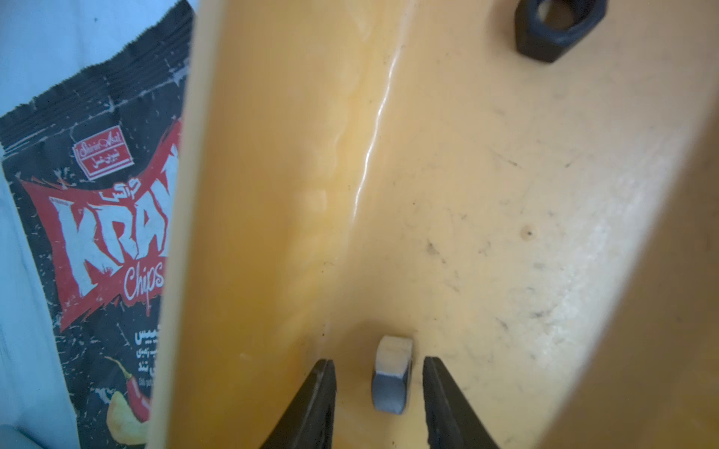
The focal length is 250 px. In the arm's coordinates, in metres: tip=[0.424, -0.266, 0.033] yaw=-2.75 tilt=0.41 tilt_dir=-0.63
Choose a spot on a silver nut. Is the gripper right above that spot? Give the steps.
Silver nut: at (391, 375)
Going straight down, the gripper lands at: (371, 360)
Error right in the image: about 0.009 m
Error up in the image: about -0.002 m
Image right, in the arm's axes = (cos(yaw), sin(yaw)) = (cos(-2.75), sin(-2.75)) = (-0.924, -0.382)
Image up, in the arm's axes = (-sin(yaw), cos(yaw)) = (0.382, -0.924)
Move = error right * image right + error up * image up = 0.009 * (-0.924, -0.382) + (-0.002) * (0.382, -0.924) = (-0.009, -0.002) m
Target = tip + move = (0.424, -0.266) + (-0.009, -0.002) = (0.415, -0.268) m
Length of the move = sqrt((-0.009)^2 + (-0.002)^2) = 0.009 m
Lined up (within 0.02 m)? 0.009 < 0.02, so yes
